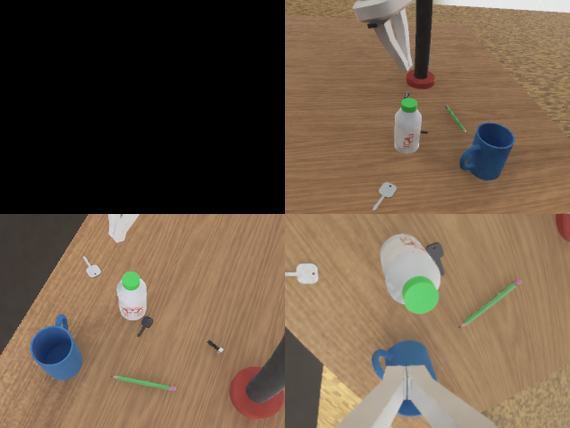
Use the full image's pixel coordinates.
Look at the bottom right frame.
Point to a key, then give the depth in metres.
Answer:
(436, 255), 0.313 metres

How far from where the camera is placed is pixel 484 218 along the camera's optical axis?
0.304 meters

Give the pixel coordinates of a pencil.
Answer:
(491, 303)

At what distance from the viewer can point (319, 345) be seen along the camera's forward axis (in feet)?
1.151

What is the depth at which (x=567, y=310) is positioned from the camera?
43.3 centimetres

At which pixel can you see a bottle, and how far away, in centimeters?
(410, 273), 22.2 centimeters

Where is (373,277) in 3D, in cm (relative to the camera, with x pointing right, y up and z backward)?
(-6.7, 5.4, -31.4)

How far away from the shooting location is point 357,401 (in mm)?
1529

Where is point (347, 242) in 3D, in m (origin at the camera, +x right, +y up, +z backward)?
(-0.092, 0.093, -0.280)

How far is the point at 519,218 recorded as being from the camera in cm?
31.4

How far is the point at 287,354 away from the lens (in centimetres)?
77.5

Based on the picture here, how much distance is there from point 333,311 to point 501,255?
0.791 feet

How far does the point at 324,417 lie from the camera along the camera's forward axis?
5.099 feet

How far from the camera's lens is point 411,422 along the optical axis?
0.508 m
